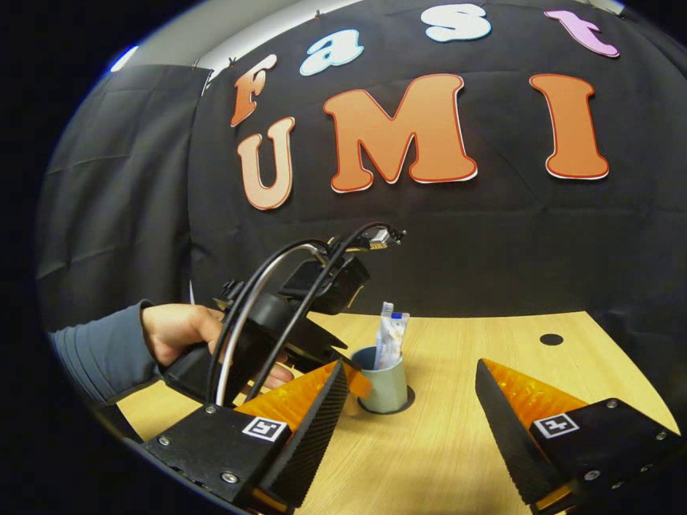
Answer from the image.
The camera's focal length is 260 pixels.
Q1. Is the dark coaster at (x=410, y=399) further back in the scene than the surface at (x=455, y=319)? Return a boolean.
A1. False

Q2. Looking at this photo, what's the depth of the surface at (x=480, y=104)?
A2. Roughly 14.7 inches

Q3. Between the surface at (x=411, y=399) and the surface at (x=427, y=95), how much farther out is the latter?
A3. Roughly 4.2 inches

